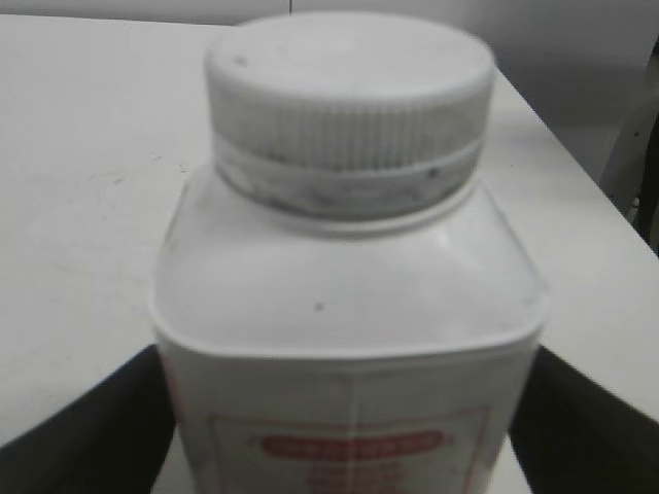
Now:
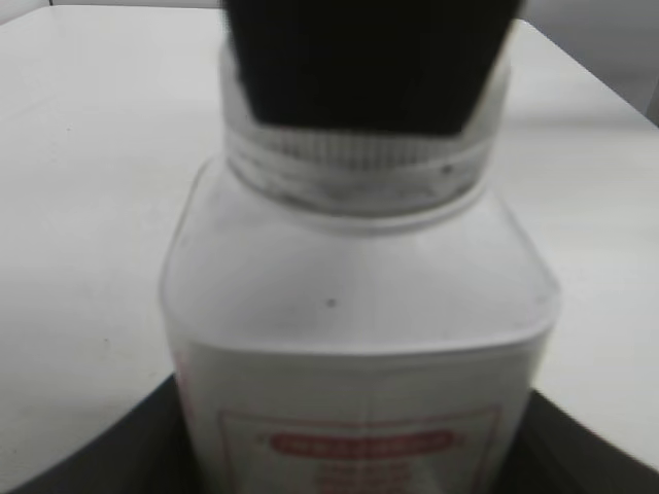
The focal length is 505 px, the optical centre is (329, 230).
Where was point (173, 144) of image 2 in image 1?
out of view
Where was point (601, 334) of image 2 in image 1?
out of view
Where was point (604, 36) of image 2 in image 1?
[567, 64]
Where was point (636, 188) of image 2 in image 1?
[585, 333]
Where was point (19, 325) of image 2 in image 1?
out of view
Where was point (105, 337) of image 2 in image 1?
out of view
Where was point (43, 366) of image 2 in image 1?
out of view
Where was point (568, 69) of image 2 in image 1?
[516, 117]
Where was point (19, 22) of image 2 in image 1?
out of view
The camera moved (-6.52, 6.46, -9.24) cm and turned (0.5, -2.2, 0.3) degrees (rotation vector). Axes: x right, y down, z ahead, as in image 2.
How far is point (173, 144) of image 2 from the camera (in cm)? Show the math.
Match in image 1: out of view, so can't triangulate
Depth ≈ 32.5 cm
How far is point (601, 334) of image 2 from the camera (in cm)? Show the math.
Match in image 1: out of view, so can't triangulate
Depth ≈ 19.5 cm
